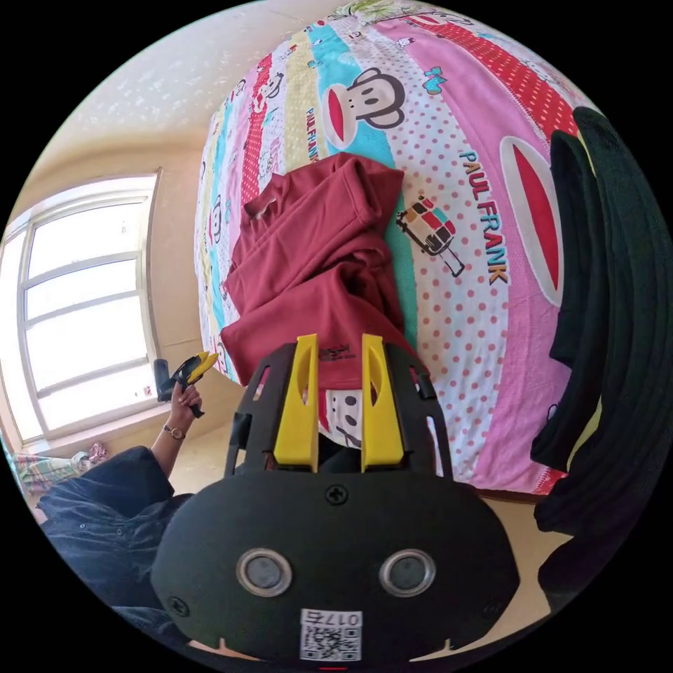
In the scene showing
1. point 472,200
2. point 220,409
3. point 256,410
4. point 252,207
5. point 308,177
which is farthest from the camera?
point 220,409

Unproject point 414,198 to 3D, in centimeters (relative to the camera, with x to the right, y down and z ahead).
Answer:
(11.1, -20.1, 21.6)

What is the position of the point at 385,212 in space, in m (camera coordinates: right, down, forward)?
(0.068, -0.176, 0.226)

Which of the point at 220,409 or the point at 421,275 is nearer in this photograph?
the point at 421,275

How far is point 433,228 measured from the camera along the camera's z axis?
0.695 feet

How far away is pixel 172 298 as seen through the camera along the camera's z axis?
1148 mm

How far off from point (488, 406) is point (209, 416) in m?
1.871

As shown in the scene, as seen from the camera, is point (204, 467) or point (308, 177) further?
point (204, 467)

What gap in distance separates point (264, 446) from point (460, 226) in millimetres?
289

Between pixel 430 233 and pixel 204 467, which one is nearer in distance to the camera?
pixel 430 233

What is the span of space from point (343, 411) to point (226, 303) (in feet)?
1.973

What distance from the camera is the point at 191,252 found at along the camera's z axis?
1177 millimetres

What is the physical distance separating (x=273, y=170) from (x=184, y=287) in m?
1.309

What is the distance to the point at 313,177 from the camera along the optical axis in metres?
0.280

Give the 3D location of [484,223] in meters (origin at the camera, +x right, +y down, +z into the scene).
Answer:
(0.181, -0.144, 0.169)

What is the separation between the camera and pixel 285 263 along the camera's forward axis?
1.133 ft

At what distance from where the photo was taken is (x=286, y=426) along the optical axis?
2.70 inches

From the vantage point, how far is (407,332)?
26.4 cm

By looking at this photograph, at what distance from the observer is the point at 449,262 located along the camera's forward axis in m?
0.211

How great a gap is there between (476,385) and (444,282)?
13.9 cm

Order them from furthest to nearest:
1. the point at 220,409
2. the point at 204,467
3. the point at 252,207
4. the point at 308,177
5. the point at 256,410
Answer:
1. the point at 220,409
2. the point at 204,467
3. the point at 252,207
4. the point at 308,177
5. the point at 256,410

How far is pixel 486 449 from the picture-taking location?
19.6cm

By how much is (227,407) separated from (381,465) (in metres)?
1.872
